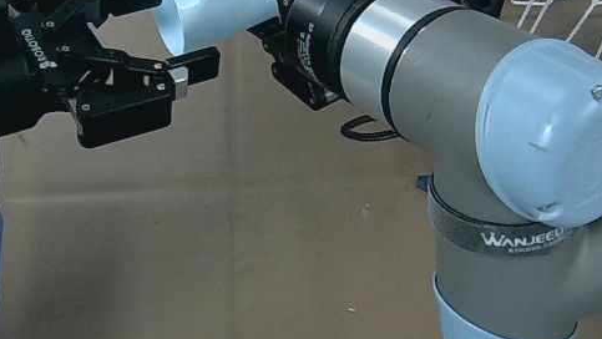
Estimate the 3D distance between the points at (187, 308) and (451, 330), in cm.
38.5
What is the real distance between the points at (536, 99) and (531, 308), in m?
0.126
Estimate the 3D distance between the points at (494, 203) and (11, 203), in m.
0.589
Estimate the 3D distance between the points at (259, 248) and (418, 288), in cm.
15.6
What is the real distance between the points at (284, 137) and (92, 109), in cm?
42.5
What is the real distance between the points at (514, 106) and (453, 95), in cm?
3.6
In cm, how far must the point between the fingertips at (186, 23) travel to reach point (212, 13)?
2.0
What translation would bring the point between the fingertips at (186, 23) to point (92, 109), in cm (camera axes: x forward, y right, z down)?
-7.8, -5.1, 6.6
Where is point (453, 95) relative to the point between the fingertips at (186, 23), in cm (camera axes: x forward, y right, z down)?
-17.1, 13.2, 6.9
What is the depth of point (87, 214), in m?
0.878
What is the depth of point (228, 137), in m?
0.907
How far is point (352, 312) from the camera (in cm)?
82.7
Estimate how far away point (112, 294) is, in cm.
84.2
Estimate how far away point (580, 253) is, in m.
0.447
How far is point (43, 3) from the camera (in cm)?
58.6
